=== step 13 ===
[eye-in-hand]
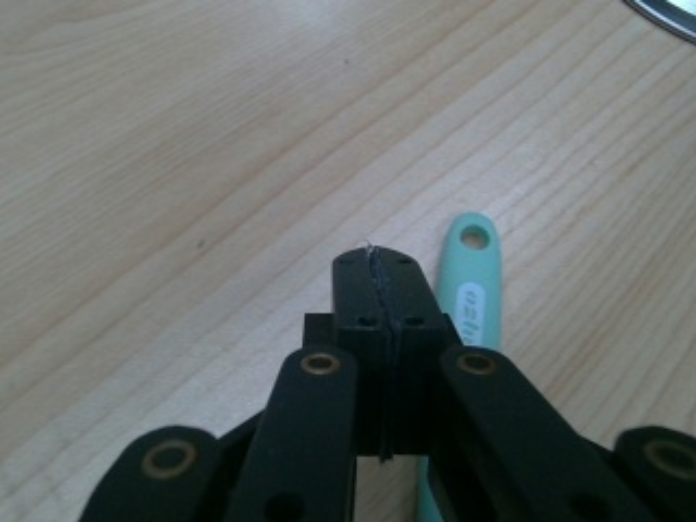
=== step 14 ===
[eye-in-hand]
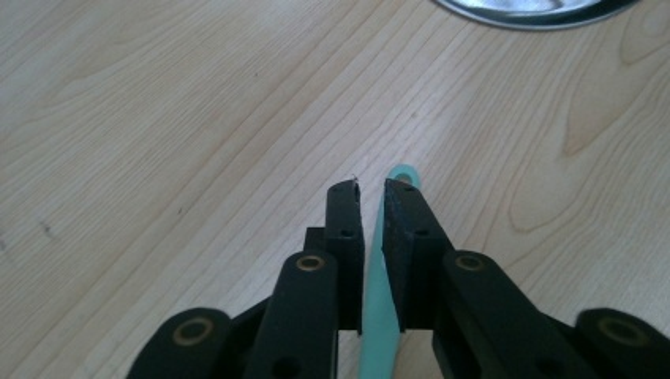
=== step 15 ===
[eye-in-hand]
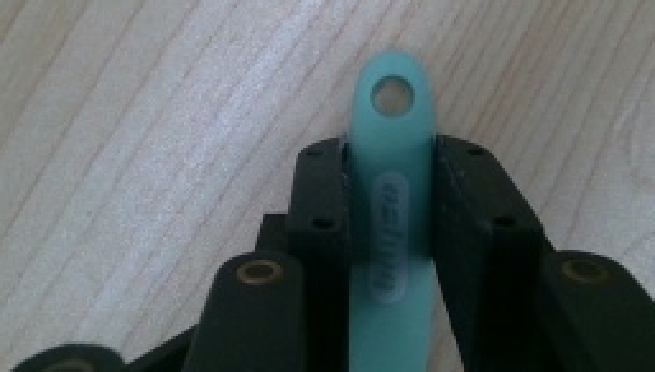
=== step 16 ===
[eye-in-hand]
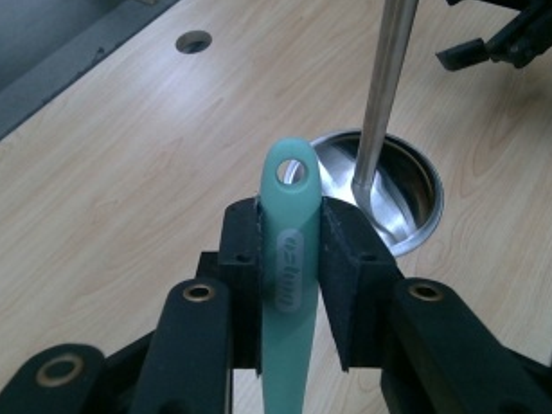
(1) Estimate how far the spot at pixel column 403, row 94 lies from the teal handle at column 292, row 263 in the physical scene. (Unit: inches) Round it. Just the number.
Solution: 15
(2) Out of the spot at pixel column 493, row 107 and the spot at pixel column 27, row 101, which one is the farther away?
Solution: spot at pixel column 27, row 101
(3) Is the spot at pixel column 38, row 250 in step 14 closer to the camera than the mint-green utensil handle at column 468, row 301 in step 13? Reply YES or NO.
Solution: NO
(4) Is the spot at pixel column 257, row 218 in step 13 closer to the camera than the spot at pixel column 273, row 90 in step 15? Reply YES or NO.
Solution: NO
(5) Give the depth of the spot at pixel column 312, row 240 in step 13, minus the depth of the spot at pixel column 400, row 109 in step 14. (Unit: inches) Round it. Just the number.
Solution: -1
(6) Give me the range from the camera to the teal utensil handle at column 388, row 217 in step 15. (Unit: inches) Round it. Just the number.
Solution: 4
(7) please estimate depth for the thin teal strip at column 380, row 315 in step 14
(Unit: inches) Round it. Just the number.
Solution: 5
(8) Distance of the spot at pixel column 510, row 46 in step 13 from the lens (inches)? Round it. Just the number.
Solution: 6
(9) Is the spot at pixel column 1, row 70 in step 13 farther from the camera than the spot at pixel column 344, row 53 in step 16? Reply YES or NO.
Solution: NO
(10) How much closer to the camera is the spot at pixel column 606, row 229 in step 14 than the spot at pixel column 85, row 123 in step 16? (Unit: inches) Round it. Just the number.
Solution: 12
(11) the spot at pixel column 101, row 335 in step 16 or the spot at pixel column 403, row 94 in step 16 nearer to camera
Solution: spot at pixel column 101, row 335 in step 16
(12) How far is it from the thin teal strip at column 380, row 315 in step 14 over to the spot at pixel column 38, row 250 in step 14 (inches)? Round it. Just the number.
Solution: 7
